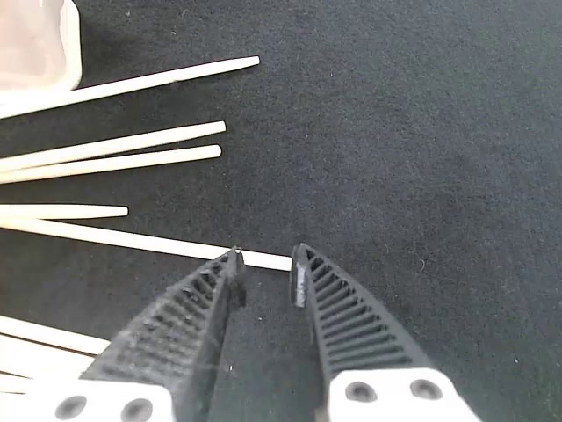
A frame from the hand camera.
Measured from the camera, the farther of pixel column 410, row 250 and pixel column 139, row 378 is pixel column 410, row 250.
The distance between the lens and pixel column 453, row 338 is 18.0 centimetres.
When pixel column 368, row 304 and pixel column 468, row 352 are compared by distance to the camera, the closer is pixel column 368, row 304.
The distance separating pixel column 453, row 338 and pixel column 105, row 267 is roughly 15.7 centimetres.
